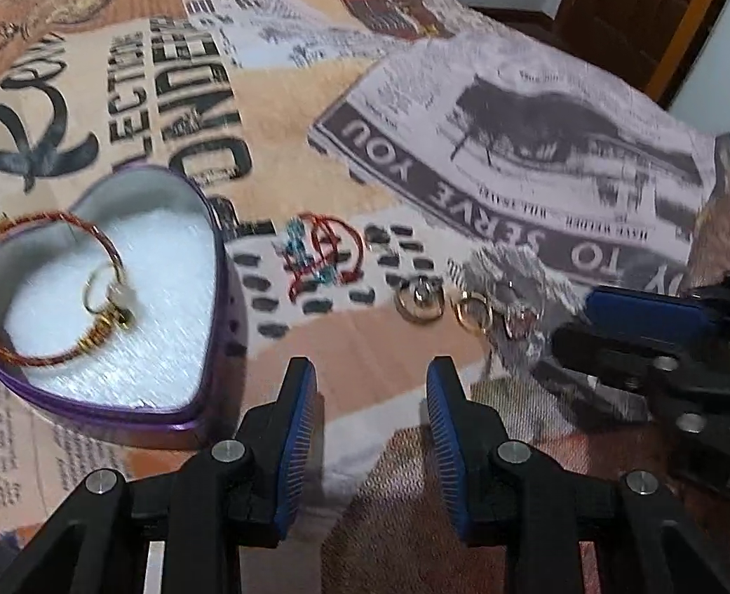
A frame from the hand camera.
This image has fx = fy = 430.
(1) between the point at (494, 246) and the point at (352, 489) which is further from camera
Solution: point at (494, 246)
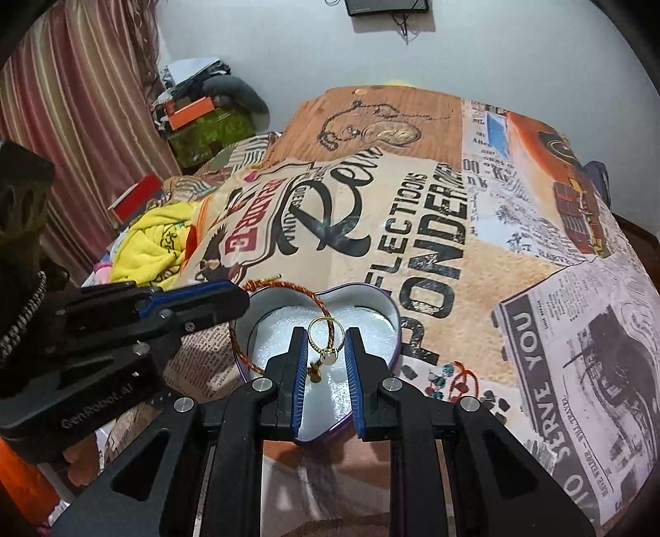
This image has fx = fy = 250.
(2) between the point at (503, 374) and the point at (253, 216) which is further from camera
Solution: point at (253, 216)
